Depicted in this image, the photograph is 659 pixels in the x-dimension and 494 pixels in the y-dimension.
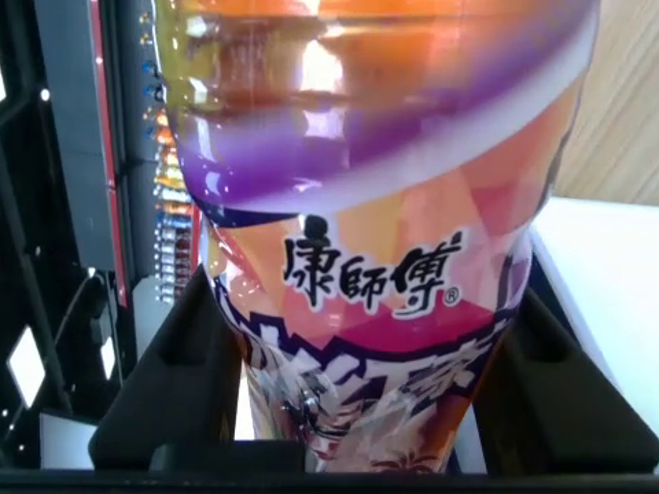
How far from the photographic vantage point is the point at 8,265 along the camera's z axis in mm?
3149

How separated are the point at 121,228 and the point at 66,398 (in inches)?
108.53

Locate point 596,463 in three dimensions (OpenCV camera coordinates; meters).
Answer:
(0.038, 0.031, 0.066)

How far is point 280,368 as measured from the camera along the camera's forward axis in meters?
0.078

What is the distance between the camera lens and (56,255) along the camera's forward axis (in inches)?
142.62

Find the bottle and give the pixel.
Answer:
(379, 206)

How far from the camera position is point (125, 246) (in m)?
2.009

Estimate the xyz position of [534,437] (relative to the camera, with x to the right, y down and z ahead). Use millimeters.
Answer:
(32, 30, 72)

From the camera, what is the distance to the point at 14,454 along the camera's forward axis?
3315 millimetres

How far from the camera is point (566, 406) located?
7.3 centimetres

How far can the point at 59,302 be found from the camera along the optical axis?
3.709 meters

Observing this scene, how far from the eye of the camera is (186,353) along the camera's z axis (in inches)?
3.29
